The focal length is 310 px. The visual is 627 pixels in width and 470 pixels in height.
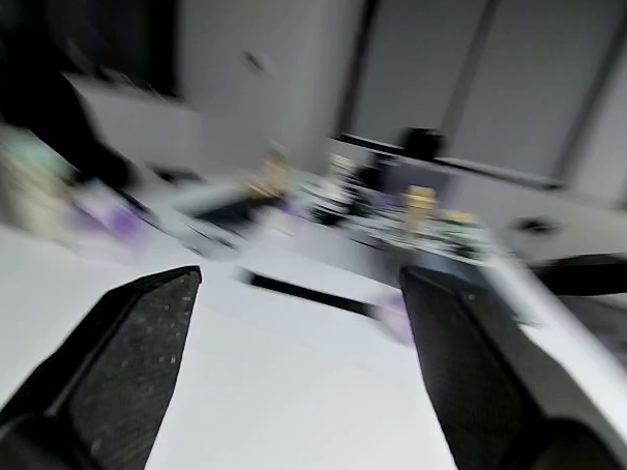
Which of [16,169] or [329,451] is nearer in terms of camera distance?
[329,451]

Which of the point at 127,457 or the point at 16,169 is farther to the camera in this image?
the point at 16,169

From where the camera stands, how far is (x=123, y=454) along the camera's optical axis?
6.0 centimetres

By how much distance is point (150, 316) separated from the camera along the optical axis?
7.3 centimetres

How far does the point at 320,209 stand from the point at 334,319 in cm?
67.7

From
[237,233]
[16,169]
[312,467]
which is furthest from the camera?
[237,233]

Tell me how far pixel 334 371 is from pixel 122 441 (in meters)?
0.40

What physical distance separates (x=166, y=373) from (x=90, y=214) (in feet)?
1.98

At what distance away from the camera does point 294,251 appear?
2.603ft

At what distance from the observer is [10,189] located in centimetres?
54.6

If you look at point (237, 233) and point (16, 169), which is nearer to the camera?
point (16, 169)

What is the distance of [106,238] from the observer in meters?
0.57

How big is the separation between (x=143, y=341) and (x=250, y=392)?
334 millimetres

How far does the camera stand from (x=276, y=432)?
0.32 metres

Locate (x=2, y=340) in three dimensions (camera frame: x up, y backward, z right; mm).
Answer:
(-122, -346, -361)

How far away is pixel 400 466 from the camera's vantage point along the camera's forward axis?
312mm

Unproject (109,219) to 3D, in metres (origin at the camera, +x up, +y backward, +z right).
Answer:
(0.027, -0.574, -0.373)

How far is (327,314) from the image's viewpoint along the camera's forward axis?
55.8 cm

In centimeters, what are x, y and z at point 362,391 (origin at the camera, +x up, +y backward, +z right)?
(-20.4, -39.8, 6.4)

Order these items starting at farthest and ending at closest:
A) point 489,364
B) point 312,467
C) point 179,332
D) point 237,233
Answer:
1. point 237,233
2. point 312,467
3. point 179,332
4. point 489,364

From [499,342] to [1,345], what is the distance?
493mm

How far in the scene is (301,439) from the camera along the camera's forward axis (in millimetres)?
317

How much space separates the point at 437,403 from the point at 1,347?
0.47 metres
